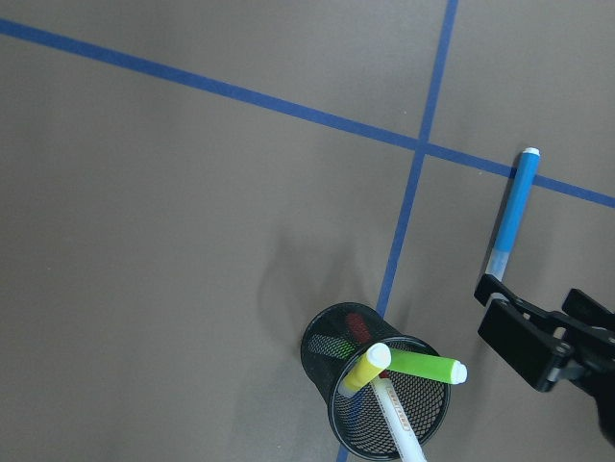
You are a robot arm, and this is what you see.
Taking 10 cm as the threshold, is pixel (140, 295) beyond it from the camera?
yes

